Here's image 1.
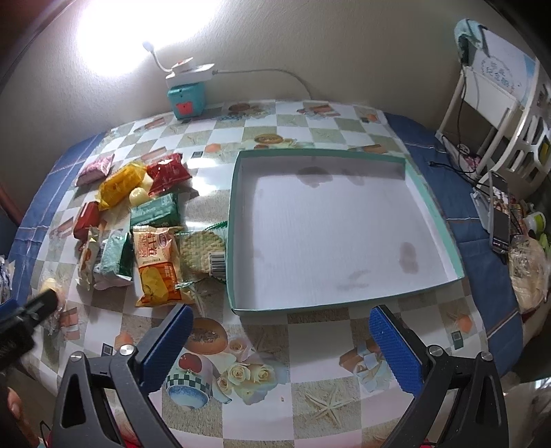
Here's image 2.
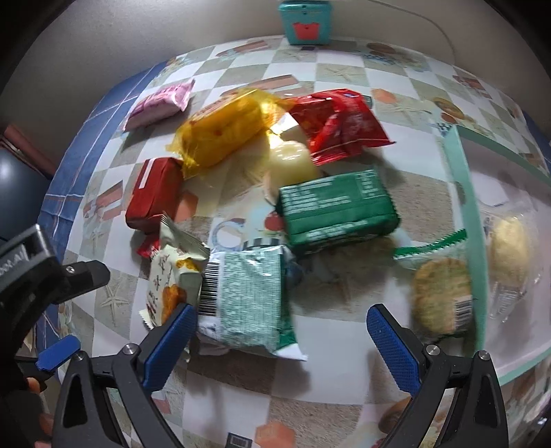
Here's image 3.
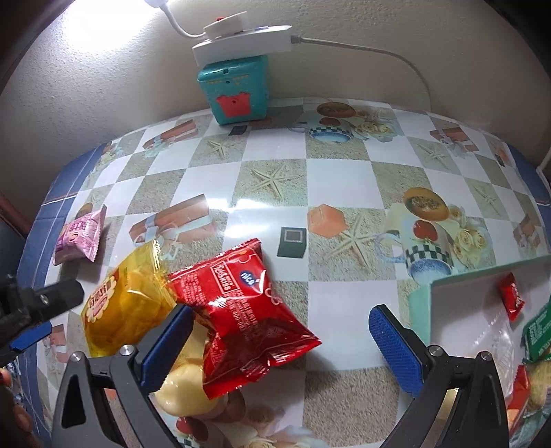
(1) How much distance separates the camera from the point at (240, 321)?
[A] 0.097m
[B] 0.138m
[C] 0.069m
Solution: [A]
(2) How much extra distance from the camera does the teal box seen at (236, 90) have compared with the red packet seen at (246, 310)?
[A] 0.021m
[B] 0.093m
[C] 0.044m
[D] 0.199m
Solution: [B]
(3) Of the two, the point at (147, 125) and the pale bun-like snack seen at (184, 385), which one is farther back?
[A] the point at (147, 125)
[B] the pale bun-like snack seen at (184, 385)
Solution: [A]
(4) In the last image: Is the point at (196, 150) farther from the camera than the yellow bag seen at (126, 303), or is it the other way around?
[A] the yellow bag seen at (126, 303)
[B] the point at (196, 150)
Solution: [B]
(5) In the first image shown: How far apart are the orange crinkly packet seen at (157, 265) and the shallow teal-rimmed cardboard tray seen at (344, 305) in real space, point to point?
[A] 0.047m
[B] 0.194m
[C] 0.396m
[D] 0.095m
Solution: [B]
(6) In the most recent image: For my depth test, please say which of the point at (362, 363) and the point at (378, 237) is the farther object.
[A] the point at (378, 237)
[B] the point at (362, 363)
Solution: [A]
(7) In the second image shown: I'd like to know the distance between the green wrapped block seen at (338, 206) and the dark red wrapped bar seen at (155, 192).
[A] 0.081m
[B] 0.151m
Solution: [B]
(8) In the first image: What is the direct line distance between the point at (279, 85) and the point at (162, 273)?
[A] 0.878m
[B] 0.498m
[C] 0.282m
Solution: [B]
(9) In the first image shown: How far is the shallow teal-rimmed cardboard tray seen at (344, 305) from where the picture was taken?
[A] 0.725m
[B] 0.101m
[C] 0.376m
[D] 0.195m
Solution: [D]
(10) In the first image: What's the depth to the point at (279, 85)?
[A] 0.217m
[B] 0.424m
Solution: [B]
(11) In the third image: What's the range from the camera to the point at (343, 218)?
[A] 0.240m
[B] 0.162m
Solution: [B]
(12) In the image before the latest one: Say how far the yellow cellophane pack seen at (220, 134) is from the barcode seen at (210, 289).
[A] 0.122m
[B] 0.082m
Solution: [A]
